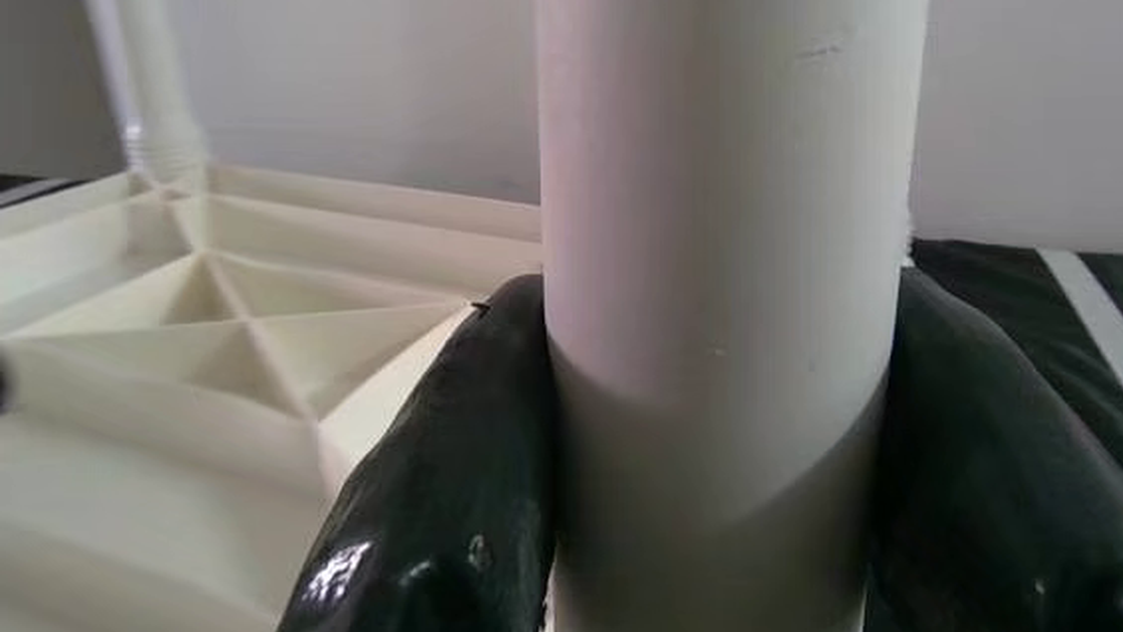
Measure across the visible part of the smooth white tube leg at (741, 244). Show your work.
Physical span ~ 3.2 cm
Opposite edges: (545, 244), (905, 244)
Apparent span = 905 - 545 = 360 px
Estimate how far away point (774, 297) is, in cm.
6.3
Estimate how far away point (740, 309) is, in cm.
6.3
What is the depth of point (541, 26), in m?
0.068
